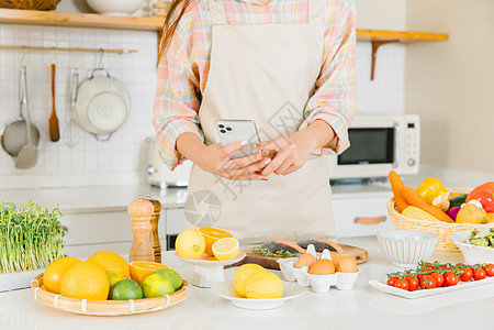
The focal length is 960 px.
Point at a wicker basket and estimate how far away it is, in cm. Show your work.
Location: (105, 304)
Edges: (34, 297), (183, 299)
Span in the image = √((183 - 34)² + (299 - 297)²) = 149 px
True span ≈ 25.1 cm
Depth = focal length × true span / span in the image = 960 × 25.1 / 149 = 161.7 cm
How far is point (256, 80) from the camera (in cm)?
224.4
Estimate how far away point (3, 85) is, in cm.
338.7
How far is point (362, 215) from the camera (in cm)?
340.7
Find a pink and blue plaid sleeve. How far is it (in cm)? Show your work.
Location: (176, 96)
Edges: (171, 168), (186, 14)
Span in the image = √((186 - 171)² + (168 - 14)²) = 155 px
True span ≈ 36.0 cm
Depth = focal length × true span / span in the image = 960 × 36.0 / 155 = 223.0 cm
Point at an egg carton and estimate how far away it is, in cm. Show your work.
Location: (316, 279)
Edges: (278, 263), (354, 283)
Span in the image = √((354 - 278)² + (283 - 263)²) = 79 px
True span ≈ 14.5 cm
Depth = focal length × true span / span in the image = 960 × 14.5 / 79 = 176.2 cm
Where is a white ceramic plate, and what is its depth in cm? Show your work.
Location: (256, 303)
Edges: (213, 293), (301, 295)
Span in the image = √((301 - 213)² + (295 - 293)²) = 88 px
True span ≈ 15.5 cm
Depth = focal length × true span / span in the image = 960 × 15.5 / 88 = 169.1 cm
